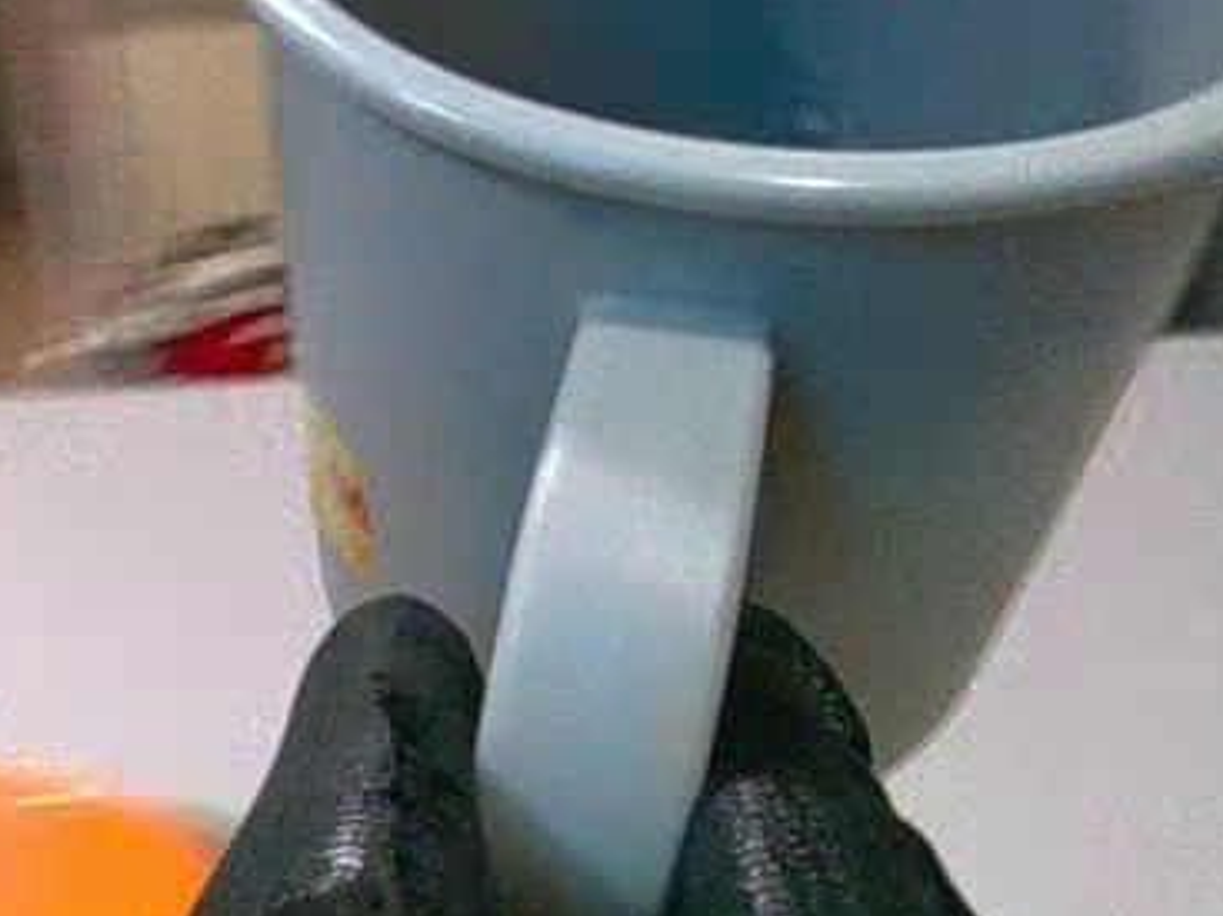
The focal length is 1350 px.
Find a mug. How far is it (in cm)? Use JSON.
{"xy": [771, 104], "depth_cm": 15.2}
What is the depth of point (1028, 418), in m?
0.10
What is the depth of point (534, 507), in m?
0.08
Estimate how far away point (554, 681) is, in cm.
7.0
